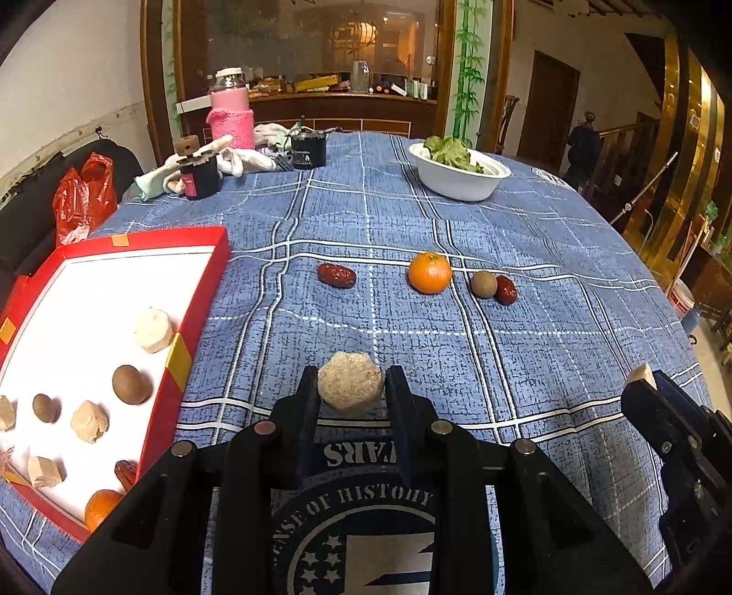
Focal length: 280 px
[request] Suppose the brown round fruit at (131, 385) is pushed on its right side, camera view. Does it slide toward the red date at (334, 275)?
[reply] no
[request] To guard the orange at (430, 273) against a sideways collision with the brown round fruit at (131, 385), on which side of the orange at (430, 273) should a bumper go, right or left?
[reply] left
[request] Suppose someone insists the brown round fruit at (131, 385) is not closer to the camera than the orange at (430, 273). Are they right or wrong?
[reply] wrong
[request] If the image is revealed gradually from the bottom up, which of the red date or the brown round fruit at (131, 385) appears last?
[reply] the red date
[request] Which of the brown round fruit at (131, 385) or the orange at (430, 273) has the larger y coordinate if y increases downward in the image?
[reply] the brown round fruit
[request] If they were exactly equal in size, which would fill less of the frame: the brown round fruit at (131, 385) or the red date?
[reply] the red date
